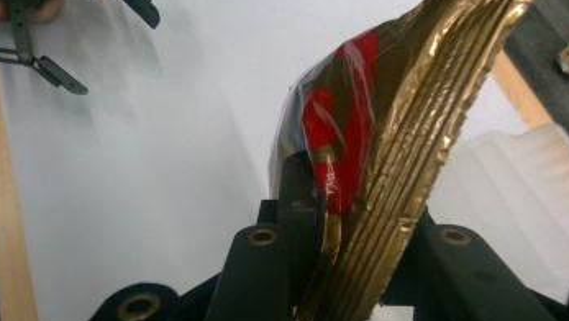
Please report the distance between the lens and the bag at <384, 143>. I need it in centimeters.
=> 6.5 centimeters
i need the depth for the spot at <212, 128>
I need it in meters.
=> 0.354 meters
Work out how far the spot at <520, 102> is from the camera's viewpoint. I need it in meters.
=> 0.415 meters
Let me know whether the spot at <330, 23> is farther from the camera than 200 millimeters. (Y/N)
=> Y
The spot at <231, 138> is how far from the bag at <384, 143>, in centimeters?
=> 29.6 centimeters
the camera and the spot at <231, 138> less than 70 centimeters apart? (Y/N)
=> Y
